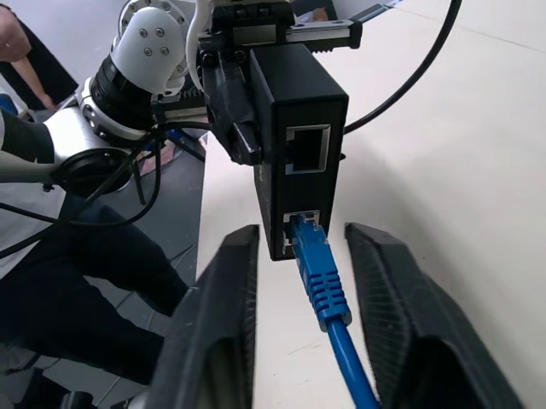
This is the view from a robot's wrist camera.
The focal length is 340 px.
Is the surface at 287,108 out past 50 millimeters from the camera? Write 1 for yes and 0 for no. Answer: 1
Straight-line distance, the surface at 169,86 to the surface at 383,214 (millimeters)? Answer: 188 millimeters
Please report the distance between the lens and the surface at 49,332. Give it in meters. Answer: 0.639 meters
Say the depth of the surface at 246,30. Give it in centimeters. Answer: 13.6 centimeters
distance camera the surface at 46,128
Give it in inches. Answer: 10.5 inches
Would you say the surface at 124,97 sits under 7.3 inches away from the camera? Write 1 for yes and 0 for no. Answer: 0
